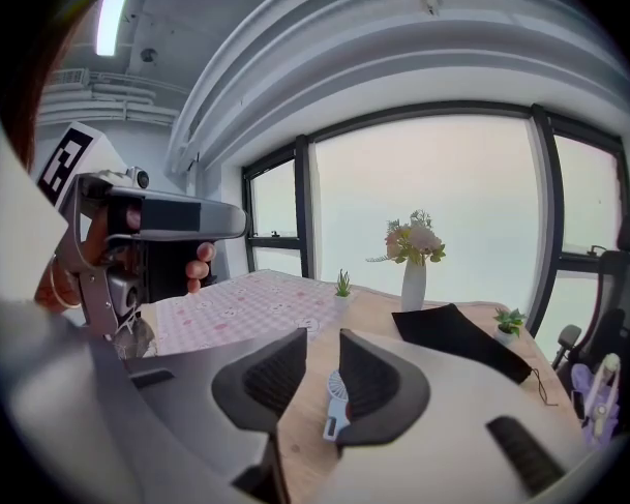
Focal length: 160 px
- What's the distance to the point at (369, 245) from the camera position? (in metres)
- The point at (369, 245) sits about 1.040 metres away.
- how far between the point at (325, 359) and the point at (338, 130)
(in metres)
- Approximately 1.307 metres.
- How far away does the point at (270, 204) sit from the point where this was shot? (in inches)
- About 62.3 inches.
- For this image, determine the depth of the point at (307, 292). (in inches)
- Somewhere near 27.7 inches.
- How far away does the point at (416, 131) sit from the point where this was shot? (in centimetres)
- 70.9 centimetres.
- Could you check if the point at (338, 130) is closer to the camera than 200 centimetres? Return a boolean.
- true
